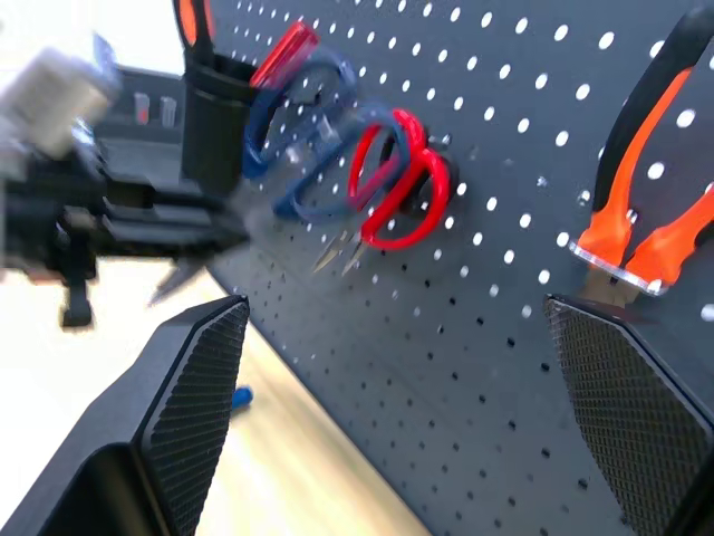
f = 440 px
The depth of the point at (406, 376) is 33.0 centimetres.
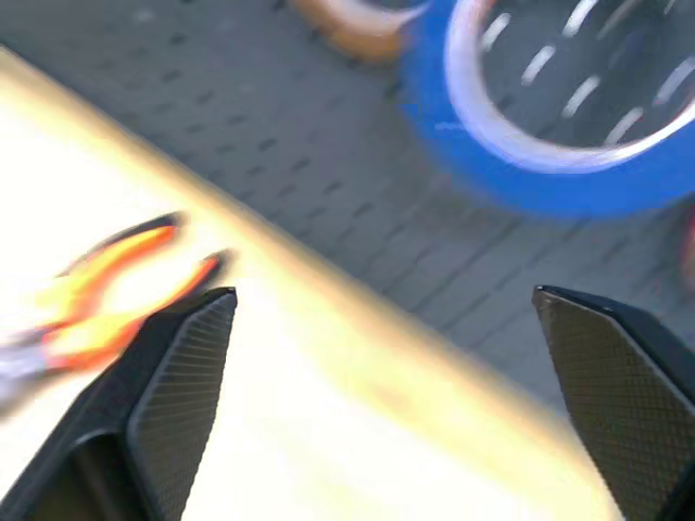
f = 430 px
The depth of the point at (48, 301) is 21.9 centimetres.
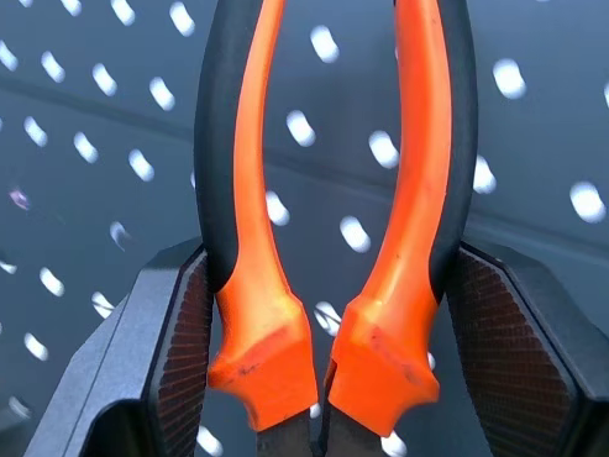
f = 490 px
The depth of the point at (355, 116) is 13.3 centimetres.
